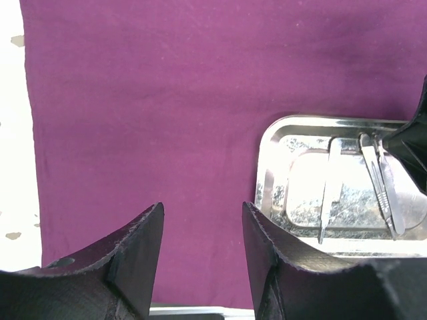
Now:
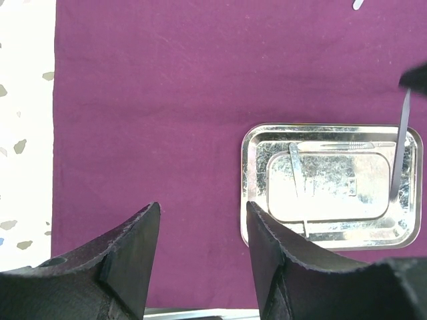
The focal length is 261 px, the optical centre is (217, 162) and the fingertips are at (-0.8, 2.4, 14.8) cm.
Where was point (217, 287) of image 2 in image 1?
[219, 288]
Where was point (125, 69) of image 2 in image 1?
[114, 35]
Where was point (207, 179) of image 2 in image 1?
[215, 176]
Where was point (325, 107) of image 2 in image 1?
[371, 95]
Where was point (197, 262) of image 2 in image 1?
[199, 263]
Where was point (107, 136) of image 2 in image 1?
[96, 122]
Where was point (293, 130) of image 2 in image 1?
[327, 124]
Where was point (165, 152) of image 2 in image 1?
[166, 143]
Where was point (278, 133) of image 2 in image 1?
[306, 126]
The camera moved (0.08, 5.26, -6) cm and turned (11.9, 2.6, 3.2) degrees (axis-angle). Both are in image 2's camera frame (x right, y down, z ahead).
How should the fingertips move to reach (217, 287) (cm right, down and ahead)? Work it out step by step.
Match in image 1: (219, 288)
Lens distortion: small
With the camera's turn undone = (219, 288) rotated by (-11.9, -2.6, -3.2) degrees = (216, 363)
Parallax in y = 363 - 287 = 76 px
Pixels from centre = 363 - 162 = 201 px
Depth = (focal length · move down - pixels from centre · move ahead) / parallax = (261 · 5.26 - 201 · (-6)) / 76 = (1372.86 - (-1206)) / 76 = 2578.86 / 76 = 33.9 cm
Right of the camera ≈ -0.1 cm
Down from the camera ≈ 16.5 cm
From the fingertips = (right, down, depth) - fingertips = (-0.1, 16.5, 33.9) - (-0.8, 2.4, 14.8) = (0.7, 14.1, 19.1) cm
Between the fingers? no
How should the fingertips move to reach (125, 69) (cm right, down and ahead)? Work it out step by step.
Match in image 1: (114, 35)
Lens distortion: small
With the camera's turn undone = (114, 35) rotated by (-11.9, -2.6, -3.2) degrees = (103, 101)
Parallax in y = 101 - 69 = 32 px
Pixels from centre = 101 - 162 = -61 px
Depth = (focal length · move down - pixels from centre · move ahead) / parallax = (261 · 5.26 - (-61) · (-6)) / 32 = (1372.86 - 366) / 32 = 1006.86 / 32 = 31.5 cm
Right of the camera ≈ -11.3 cm
Down from the camera ≈ -11.4 cm
From the fingertips = (right, down, depth) - fingertips = (-11.3, -11.4, 31.5) - (-0.8, 2.4, 14.8) = (-10.5, -13.8, 16.7) cm
Between the fingers? no
